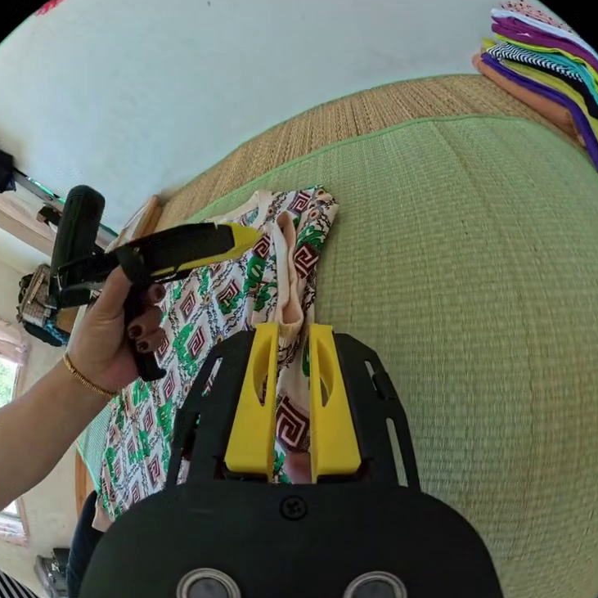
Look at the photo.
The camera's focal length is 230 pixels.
| the point at [156, 183] range from camera | 29.0 inches |
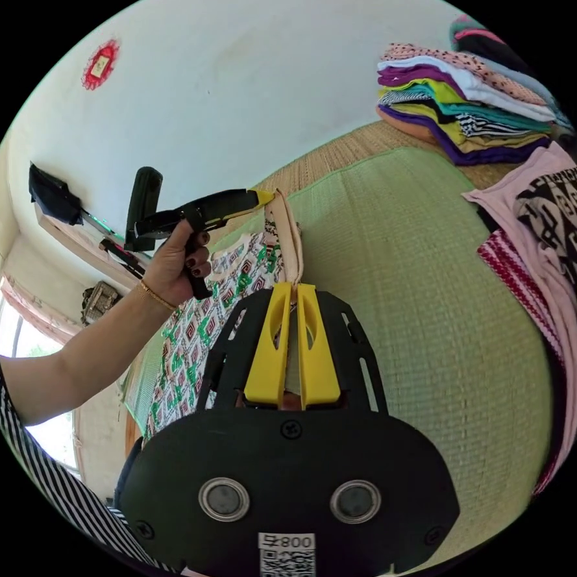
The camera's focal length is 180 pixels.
| the point at [255, 186] range from camera | 27.3 inches |
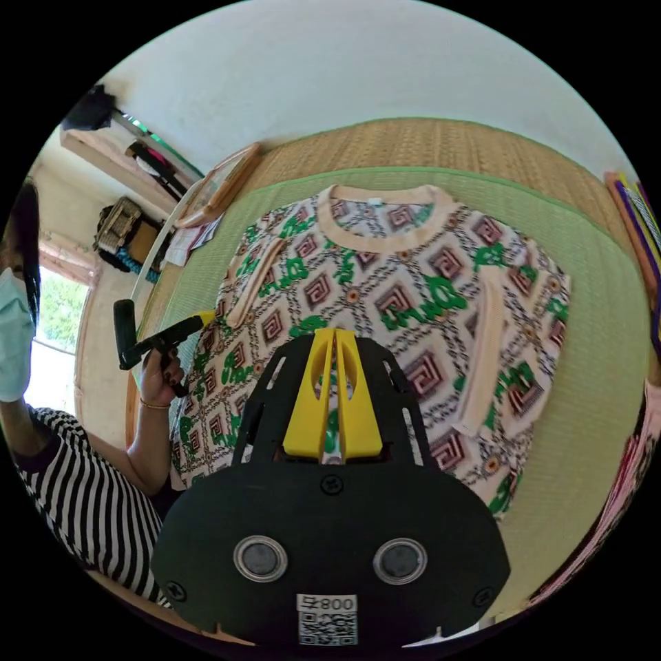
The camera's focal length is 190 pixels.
| the point at [375, 421] range from camera | 2.7 inches |
